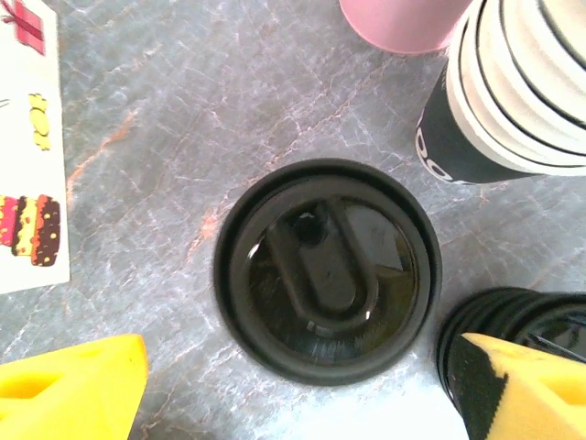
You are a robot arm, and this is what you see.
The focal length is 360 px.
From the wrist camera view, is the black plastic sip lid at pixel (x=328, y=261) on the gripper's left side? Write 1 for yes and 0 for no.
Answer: 0
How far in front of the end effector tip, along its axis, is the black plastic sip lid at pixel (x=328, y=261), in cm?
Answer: 4.0 cm or so.
